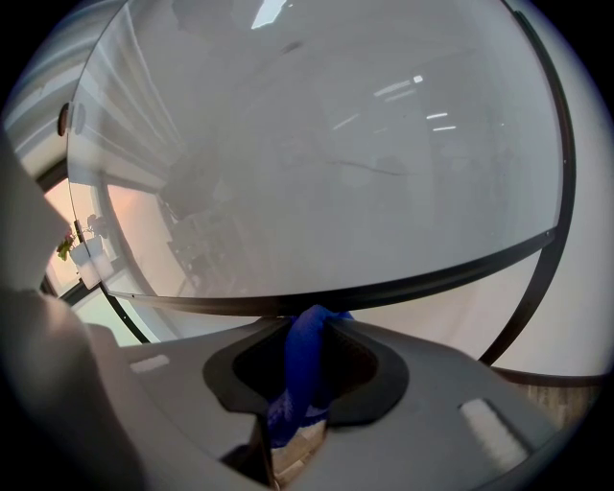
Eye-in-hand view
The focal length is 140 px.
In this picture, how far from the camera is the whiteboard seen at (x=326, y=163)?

The distance between the camera and the whiteboard seen at (x=326, y=163) comes out to 2.7 inches.

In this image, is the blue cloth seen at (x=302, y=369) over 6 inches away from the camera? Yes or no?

no

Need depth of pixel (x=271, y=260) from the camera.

The camera sees pixel (x=271, y=260) at a depth of 4.1 inches.

